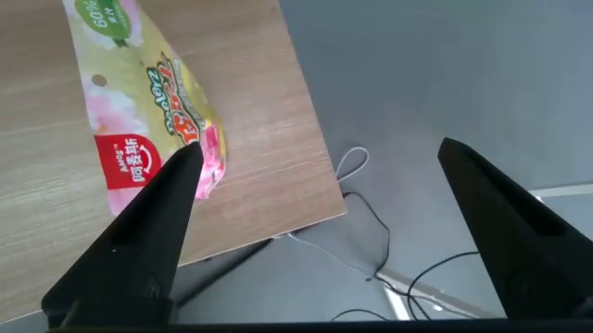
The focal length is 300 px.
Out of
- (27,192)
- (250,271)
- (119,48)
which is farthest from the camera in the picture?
(250,271)

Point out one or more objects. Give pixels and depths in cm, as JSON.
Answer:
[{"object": "pouch", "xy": [139, 102], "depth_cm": 19.8}]

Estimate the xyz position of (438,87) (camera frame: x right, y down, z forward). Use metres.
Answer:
(0.645, -0.347, 1.326)

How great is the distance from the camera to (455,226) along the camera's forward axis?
124.6 centimetres

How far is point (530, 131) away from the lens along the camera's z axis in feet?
4.485

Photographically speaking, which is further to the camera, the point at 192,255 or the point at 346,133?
the point at 346,133

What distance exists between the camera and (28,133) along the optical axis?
1.103 feet

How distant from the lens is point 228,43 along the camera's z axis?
1.293 feet

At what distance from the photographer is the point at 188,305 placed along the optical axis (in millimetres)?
1050

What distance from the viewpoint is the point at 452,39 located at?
1376 millimetres

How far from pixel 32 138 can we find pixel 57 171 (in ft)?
0.154

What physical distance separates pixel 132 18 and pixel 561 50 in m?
1.970

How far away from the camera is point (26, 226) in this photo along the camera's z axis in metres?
0.324

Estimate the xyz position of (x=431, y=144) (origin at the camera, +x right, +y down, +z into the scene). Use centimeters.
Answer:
(58.9, -8.7, 127.8)

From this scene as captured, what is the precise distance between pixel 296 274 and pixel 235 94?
886 millimetres

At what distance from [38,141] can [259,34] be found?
29.4 cm

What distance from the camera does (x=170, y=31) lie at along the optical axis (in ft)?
1.239

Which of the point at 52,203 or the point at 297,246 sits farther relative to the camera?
the point at 297,246
